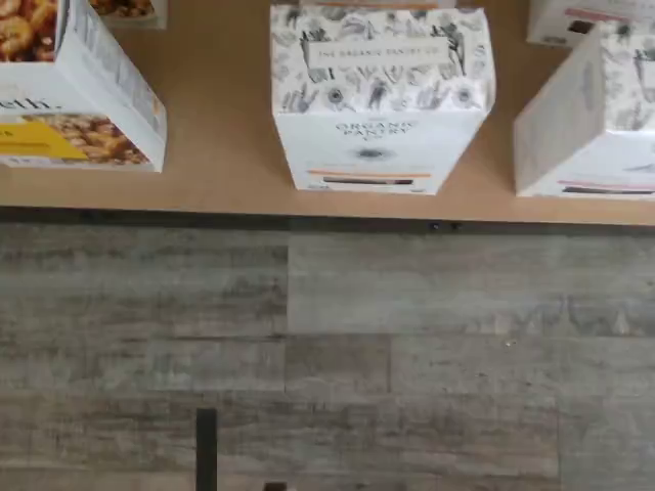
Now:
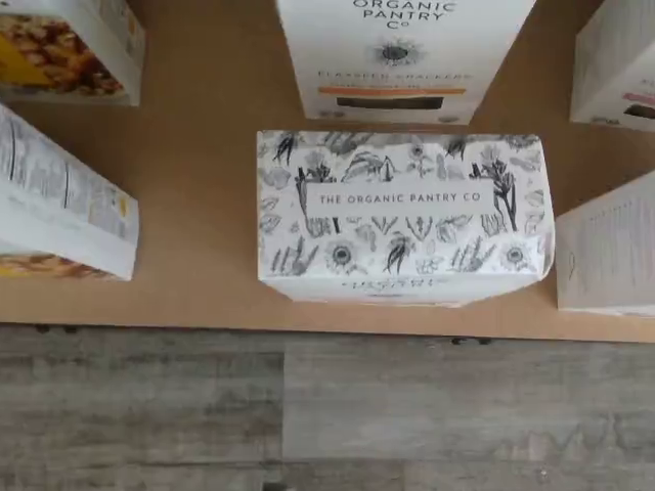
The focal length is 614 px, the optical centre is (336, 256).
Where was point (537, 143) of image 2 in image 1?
[480, 11]
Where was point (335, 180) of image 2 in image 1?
[330, 40]
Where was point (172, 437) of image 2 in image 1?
[193, 316]
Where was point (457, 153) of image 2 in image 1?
[422, 18]
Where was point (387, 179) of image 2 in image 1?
[369, 38]
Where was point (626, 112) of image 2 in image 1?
[569, 28]
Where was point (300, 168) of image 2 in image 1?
[303, 31]
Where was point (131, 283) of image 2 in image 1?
[161, 176]
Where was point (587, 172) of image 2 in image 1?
[543, 83]
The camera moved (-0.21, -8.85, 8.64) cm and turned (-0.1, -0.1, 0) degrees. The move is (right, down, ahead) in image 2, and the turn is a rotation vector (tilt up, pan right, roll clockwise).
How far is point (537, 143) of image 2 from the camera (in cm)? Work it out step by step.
In image 1: (480, 11)
Lens distortion: small
Without the rotation = (480, 11) rotated by (0.1, 0.1, 0) degrees = (481, 10)
Disparity in y = 10 - 143 = -133 px
Pixels from centre = 10 - 256 = -246 px
Depth = (focal length * move down - pixels from centre * move ahead) / disparity = (614 * (-8.85) - (-246) * 8.64) / (-133) = (-5433.9 - (-2125.44)) / (-133) = -3308.46 / (-133) = 24.9 cm
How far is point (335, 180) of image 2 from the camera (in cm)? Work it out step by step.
In image 1: (330, 40)
Lens distortion: small
Without the rotation = (330, 40) rotated by (0.1, 0.1, 0) degrees = (331, 39)
Disparity in y = 39 - 180 = -141 px
Pixels from centre = 39 - 256 = -217 px
Depth = (focal length * move down - pixels from centre * move ahead) / disparity = (614 * (-8.85) - (-217) * 8.64) / (-141) = (-5433.9 - (-1874.88)) / (-141) = -3559.02 / (-141) = 25.2 cm
